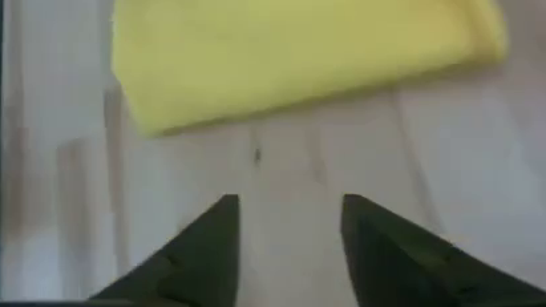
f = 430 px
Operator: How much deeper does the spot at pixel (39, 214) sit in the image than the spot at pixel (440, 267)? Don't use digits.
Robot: twenty-two centimetres
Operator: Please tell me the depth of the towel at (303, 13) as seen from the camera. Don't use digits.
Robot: twenty-four centimetres
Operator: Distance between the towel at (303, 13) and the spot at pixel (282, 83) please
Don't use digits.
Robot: four centimetres
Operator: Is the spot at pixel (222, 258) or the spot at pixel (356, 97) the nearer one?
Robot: the spot at pixel (222, 258)
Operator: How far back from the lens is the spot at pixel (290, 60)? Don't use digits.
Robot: twenty-four centimetres
